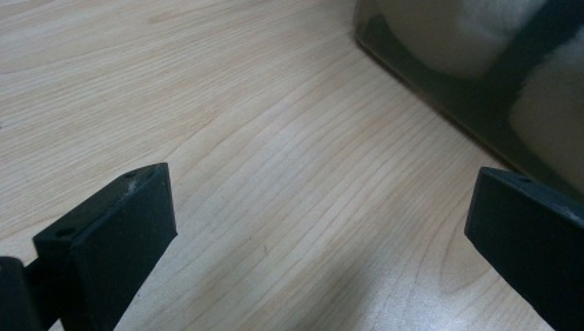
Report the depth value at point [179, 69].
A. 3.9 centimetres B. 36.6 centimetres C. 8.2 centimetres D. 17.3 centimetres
D
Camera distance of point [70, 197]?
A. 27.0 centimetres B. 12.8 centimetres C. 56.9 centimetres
B
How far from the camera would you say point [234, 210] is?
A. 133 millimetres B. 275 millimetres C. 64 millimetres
A
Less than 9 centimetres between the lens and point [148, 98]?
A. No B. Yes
A
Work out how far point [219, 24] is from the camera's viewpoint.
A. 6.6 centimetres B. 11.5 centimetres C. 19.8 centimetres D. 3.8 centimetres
C
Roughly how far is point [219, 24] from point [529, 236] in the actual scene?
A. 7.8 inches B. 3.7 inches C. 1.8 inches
A
